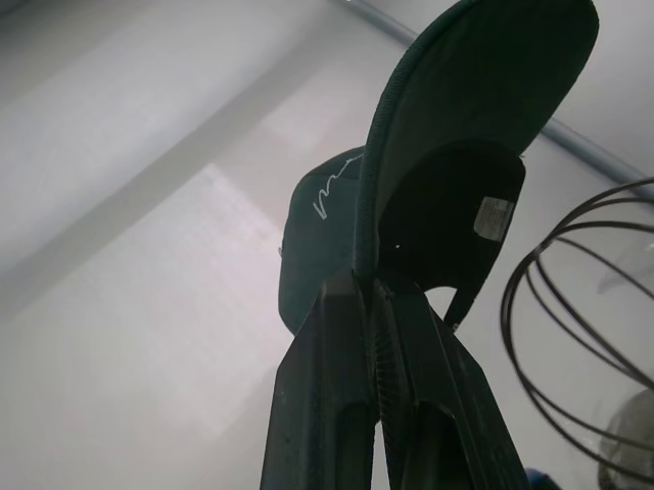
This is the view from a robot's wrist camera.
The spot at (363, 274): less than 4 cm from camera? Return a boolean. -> false
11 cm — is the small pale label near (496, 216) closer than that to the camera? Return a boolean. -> false
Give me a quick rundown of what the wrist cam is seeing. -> Dark gripper jaws come up from the bottom edge and are holding a dark green cap by its brim. Behind it is a plain whitish surface with a grey pipe or rail across the top right. Loops of thin dark cable or wire hang on the right, with a blurry greyish object below them.
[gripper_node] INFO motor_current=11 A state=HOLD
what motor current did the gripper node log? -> It logged a motor current of 11 A.
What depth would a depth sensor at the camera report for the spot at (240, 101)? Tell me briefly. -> 78 cm, roughly.
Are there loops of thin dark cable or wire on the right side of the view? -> Yes, several loops.
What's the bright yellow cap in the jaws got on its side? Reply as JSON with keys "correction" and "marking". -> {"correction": "the cap is dark green, not yellow", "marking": "a thin white squiggly line"}
